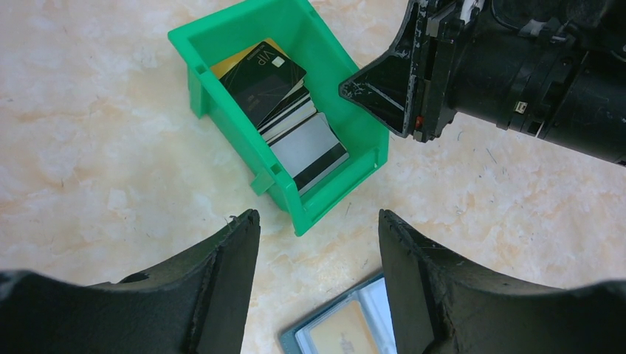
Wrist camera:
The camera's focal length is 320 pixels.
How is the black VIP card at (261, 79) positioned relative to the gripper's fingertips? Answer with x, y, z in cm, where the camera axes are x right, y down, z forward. (-5.2, -10.9, 14.4)
